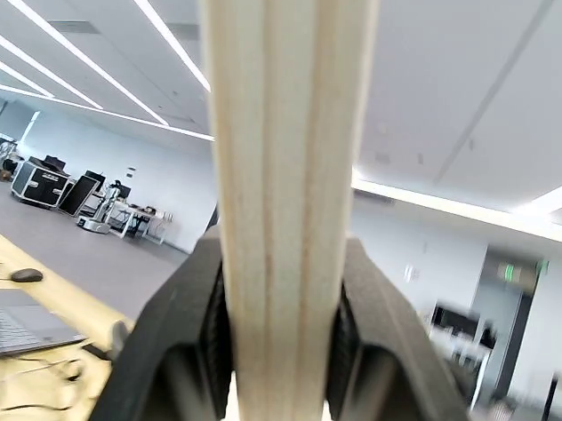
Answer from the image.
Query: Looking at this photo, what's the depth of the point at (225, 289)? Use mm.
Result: Its depth is about 63mm.
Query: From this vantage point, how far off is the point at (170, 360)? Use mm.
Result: Roughly 50mm.
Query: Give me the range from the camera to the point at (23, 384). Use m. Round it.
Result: Its depth is about 0.50m.
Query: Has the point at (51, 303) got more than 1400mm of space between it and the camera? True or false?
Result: false
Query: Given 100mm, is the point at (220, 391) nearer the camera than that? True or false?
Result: true
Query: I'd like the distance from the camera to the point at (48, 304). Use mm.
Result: The point at (48, 304) sits about 834mm away.
